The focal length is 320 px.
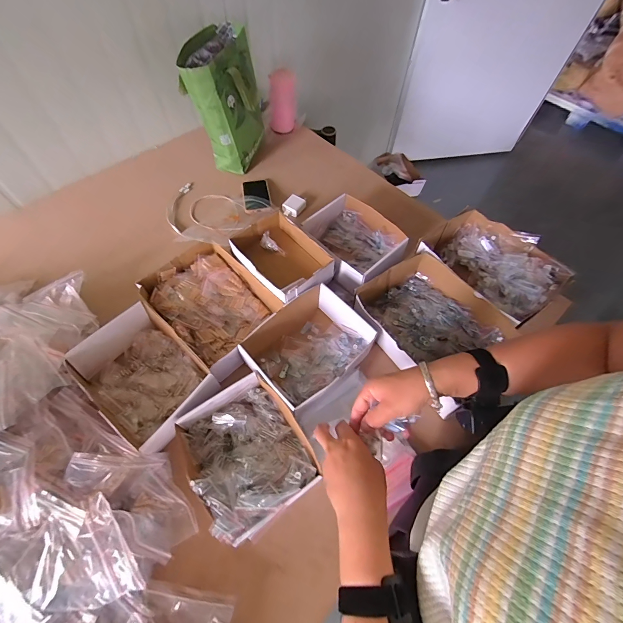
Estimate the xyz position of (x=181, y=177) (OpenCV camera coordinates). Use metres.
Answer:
(-0.381, -0.395, 0.944)

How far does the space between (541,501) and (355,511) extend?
0.603 ft

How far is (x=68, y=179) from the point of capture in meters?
0.93

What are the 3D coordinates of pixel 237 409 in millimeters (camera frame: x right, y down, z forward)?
(-141, 186, 609)

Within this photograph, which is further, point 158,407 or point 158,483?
point 158,407

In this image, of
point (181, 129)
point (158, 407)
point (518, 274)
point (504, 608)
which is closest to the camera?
point (504, 608)

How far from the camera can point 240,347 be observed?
2.051 feet

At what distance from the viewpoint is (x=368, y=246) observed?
0.84 metres

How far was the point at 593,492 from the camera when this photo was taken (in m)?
0.20

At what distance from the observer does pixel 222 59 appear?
78.2cm

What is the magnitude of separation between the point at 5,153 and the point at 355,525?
1.12m

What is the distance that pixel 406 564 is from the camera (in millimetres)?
340

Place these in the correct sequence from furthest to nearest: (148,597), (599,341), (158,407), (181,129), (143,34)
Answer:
(181,129) → (143,34) → (158,407) → (148,597) → (599,341)

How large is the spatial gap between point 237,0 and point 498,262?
1.06 meters

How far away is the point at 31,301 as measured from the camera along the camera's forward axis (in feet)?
2.18

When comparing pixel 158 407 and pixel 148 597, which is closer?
pixel 148 597

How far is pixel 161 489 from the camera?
548 mm

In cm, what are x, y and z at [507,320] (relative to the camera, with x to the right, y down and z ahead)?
(39.9, 1.9, 65.3)

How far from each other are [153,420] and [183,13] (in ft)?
3.37

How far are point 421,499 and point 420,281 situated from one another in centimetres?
49.7

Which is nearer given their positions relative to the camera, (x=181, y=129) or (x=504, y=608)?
(x=504, y=608)

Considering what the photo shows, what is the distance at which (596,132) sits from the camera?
2.03 meters

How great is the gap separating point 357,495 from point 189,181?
37.11 inches
